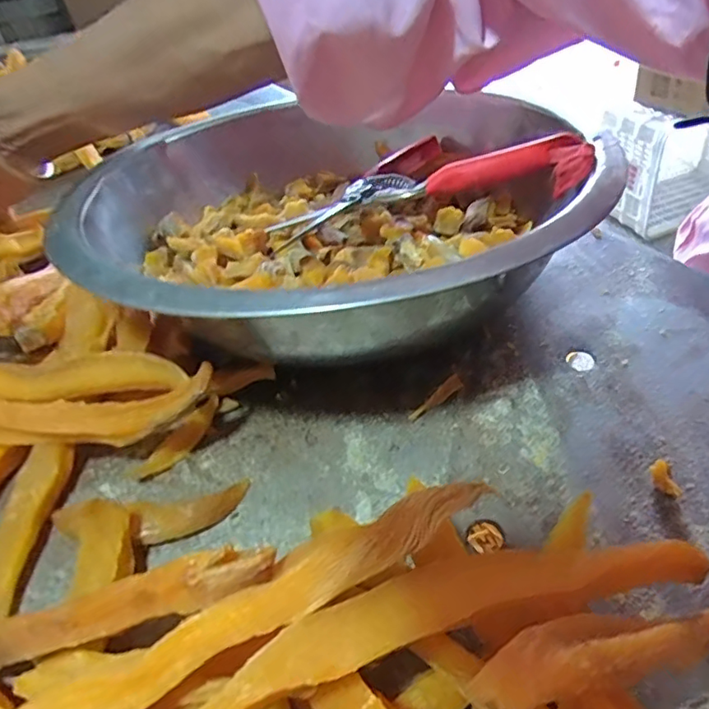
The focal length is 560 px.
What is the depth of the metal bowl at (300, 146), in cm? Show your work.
Endpoints: (47, 226), (619, 202)
Real size ~ 33.2 cm
Size in the image = sqrt((619 - 47)**2 + (226 - 202)**2) = 573 px
Distance from the camera = focal length * real size / size in the image = 560 * 33.2 / 573 = 32.4 cm
